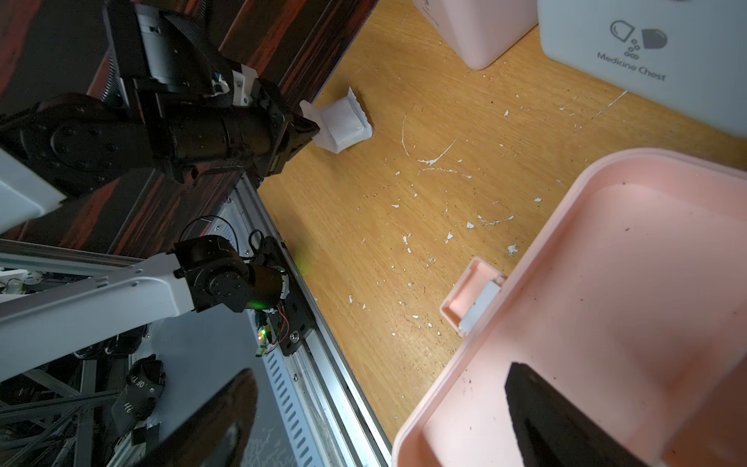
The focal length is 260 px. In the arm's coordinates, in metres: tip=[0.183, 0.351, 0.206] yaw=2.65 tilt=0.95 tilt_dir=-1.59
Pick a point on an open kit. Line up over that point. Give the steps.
Open kit: pixel (646, 283)
Going straight down, the gripper lands at: (447, 362)
Error right in the image ≈ 0.100 m
Error up in the image ≈ 0.038 m
Image right, in the arm's axes = (cos(yaw), sin(yaw)) = (cos(2.65), sin(2.65)) = (-0.882, 0.472)
Image up, in the arm's axes = (-sin(yaw), cos(yaw)) = (-0.472, -0.882)
Move = error right · image right + error up · image up = 0.100 · (-0.882, 0.472) + 0.038 · (-0.472, -0.882) = (-0.106, 0.014) m
New position = tip + move = (0.183, 0.351) + (-0.106, 0.014) = (0.077, 0.365) m
Distance to move = √((-0.106)² + 0.014²) = 0.107 m
Lined up before the move (within 0.02 m)? 0.107 ≥ 0.02, so no
